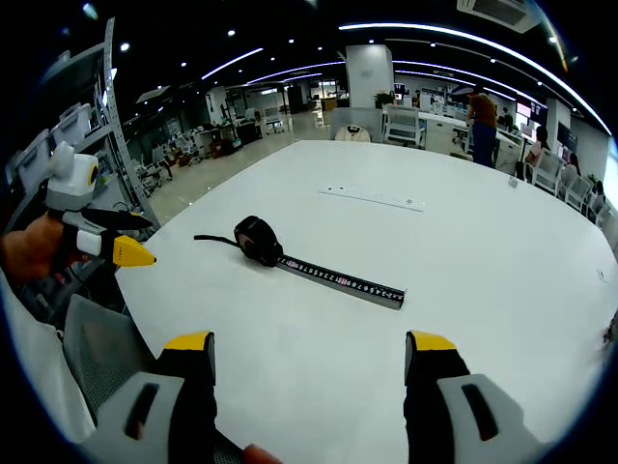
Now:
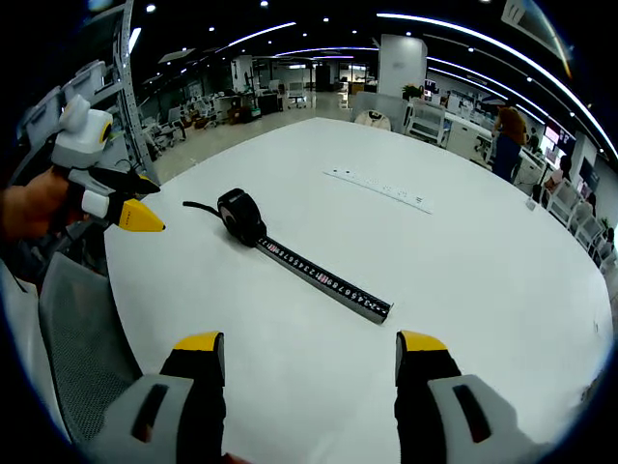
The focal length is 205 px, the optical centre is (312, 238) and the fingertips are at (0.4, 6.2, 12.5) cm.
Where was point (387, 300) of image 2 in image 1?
[400, 288]
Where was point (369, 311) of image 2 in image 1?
[387, 300]
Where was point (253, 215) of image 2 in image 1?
[270, 237]
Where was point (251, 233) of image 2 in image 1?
[270, 254]
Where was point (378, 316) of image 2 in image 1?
[395, 302]
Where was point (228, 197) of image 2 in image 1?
[245, 225]
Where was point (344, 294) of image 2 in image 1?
[363, 290]
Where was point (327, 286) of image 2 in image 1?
[347, 287]
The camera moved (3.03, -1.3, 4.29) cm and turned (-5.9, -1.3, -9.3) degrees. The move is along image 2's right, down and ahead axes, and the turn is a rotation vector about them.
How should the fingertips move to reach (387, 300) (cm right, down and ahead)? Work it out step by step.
Match in image 1: (400, 288)
Lens distortion: too large to triangulate
Estimated depth ≈ 26.3 cm
Right of the camera ≈ 10.4 cm
Down from the camera ≈ 8.5 cm
Offset = (right, down, depth) − fingertips = (10.4, 8.5, 26.3) − (0.4, 6.2, 12.5) = (10.0, 2.3, 13.8) cm
Would closing now pinch that exact spot? no
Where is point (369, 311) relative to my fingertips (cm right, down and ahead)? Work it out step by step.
Match in image 1: (387, 300)
Lens distortion: too large to triangulate
Estimated depth ≈ 24.0 cm
Right of the camera ≈ 7.1 cm
Down from the camera ≈ 9.2 cm
Offset = (right, down, depth) − fingertips = (7.1, 9.2, 24.0) − (0.4, 6.2, 12.5) = (6.7, 3.0, 11.5) cm
Would closing now pinch that exact spot? no
